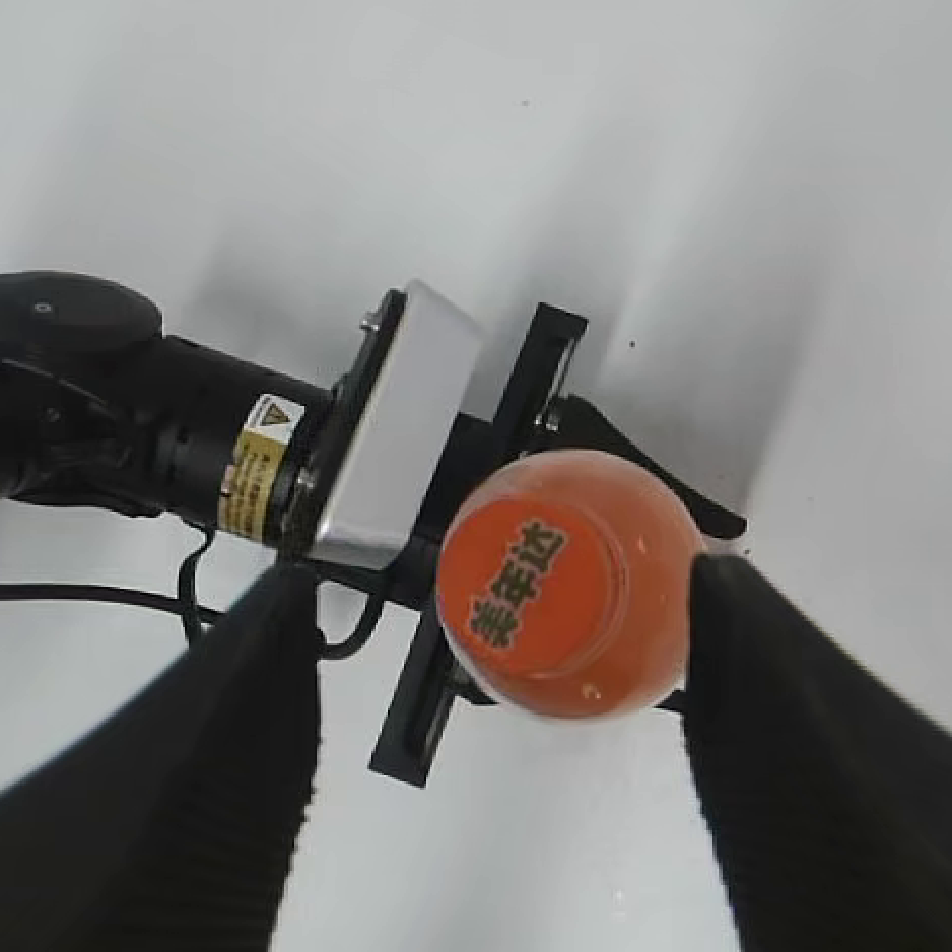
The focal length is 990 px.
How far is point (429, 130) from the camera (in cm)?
43.5
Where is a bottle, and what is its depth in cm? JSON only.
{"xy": [571, 551], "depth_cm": 16.5}
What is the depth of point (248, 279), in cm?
44.6
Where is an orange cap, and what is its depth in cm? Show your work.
Location: (530, 565)
Edges: (437, 585), (616, 585)
Span in pixels = 616 - 437 = 179 px
Real span: about 3.0 cm
Depth = focal length * real span / span in pixels = 990 * 3.0 / 179 = 16.6 cm
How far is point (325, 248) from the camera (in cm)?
43.9
